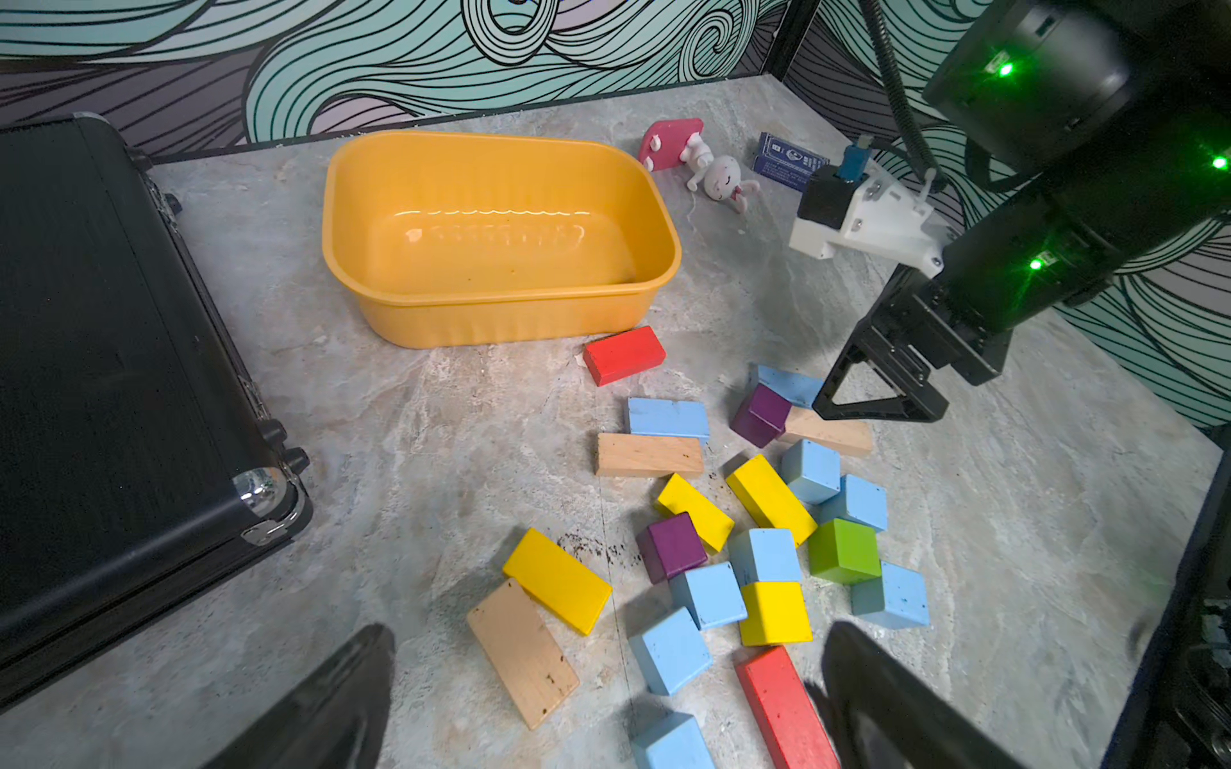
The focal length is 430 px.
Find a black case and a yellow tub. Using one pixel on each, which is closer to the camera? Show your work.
Black case: at (138, 430), depth ≈ 19.5 cm
Yellow tub: at (489, 238), depth ≈ 38.3 cm
Depths: 19.5 < 38.3
Closer: black case
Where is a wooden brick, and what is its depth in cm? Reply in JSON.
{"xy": [536, 674], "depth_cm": 21.1}
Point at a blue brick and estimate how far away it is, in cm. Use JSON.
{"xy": [669, 650], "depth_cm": 22.8}
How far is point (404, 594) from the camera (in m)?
0.242
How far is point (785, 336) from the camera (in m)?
0.405
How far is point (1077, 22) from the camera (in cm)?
16.6
